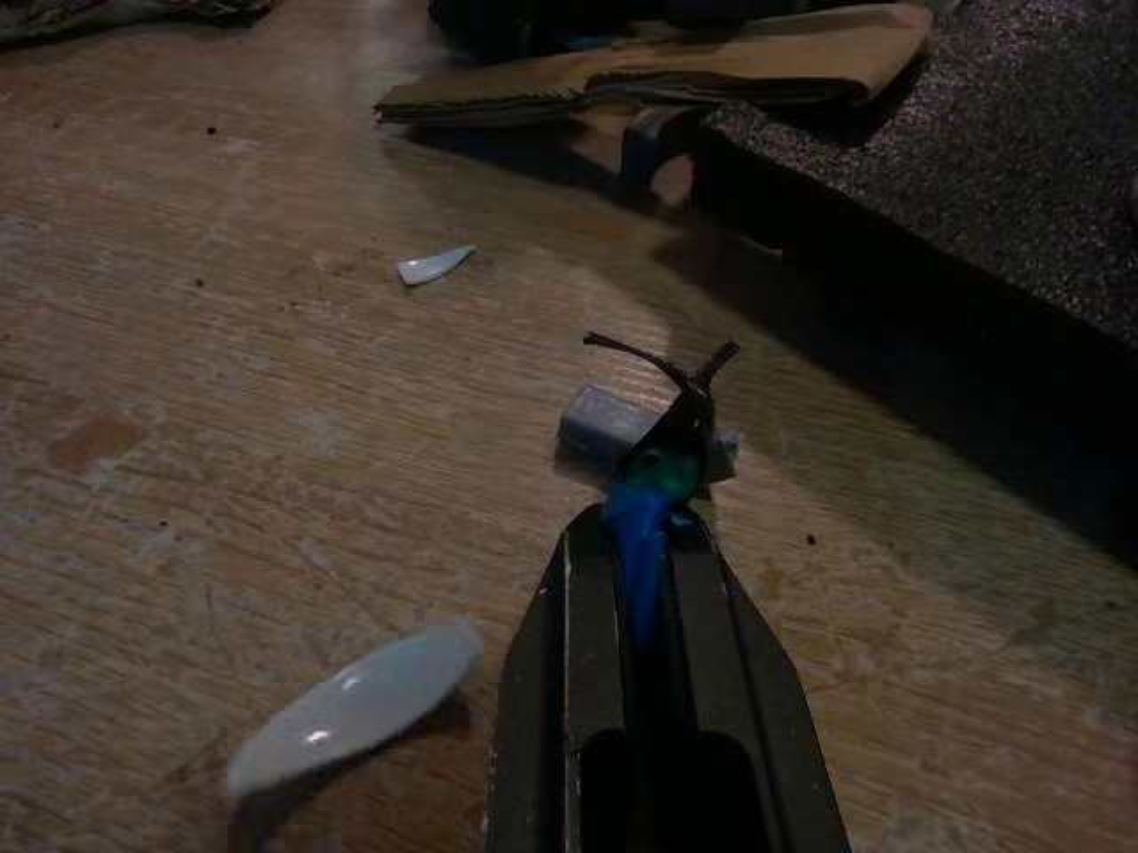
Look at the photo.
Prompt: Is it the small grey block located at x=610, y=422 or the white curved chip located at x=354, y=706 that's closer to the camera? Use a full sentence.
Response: Comparing how far the small grey block located at x=610, y=422 and the white curved chip located at x=354, y=706 are from the camera, the nearer is the white curved chip.

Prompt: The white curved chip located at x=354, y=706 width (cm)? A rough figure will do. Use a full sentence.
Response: Width-wise, the white curved chip located at x=354, y=706 comes in at 1 centimeter.

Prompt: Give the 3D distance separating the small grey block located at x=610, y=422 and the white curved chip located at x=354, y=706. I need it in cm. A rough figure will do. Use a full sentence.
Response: The real-world distance between the small grey block located at x=610, y=422 and the white curved chip located at x=354, y=706 is approximately 6 centimeters.

